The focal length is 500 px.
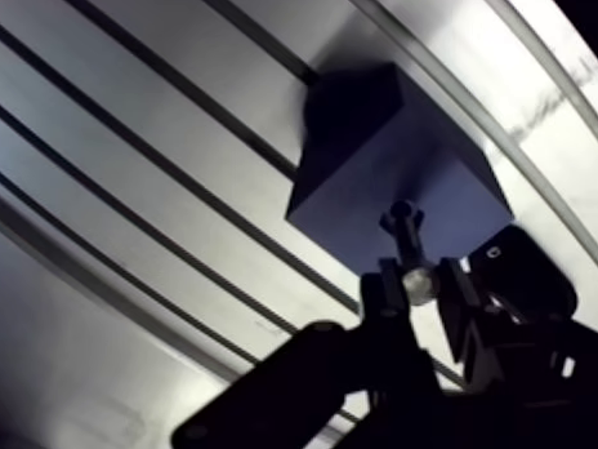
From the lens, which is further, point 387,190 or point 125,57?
point 125,57

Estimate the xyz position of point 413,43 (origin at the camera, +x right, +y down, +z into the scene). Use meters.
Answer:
(0.059, -0.095, 0.242)

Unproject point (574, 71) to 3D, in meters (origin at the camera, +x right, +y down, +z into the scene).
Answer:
(0.149, -0.084, 0.231)

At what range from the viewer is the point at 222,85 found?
26.3 centimetres

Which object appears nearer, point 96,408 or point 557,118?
point 557,118

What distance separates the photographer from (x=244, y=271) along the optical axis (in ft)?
1.096

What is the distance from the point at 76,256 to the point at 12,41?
164 millimetres

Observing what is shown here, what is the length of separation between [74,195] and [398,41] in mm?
232

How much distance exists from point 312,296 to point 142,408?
223mm

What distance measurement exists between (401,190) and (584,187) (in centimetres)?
14.5

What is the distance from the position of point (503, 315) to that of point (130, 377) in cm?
36.1

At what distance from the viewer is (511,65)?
0.772ft

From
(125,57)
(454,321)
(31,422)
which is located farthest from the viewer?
(31,422)

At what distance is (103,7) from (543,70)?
244mm

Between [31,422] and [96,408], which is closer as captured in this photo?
[96,408]

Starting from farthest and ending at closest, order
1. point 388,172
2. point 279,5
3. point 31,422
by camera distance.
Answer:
point 31,422 > point 279,5 > point 388,172

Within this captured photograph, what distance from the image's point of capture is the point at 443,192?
206 millimetres

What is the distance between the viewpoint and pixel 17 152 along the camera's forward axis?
30.2 cm

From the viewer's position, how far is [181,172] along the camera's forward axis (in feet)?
0.990

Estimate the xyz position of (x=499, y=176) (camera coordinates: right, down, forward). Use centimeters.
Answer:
(11.7, -2.9, 27.3)

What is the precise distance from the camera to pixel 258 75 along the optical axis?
0.259 m

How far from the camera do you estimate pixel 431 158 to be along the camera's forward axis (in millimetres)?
198

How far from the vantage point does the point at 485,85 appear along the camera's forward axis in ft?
0.801
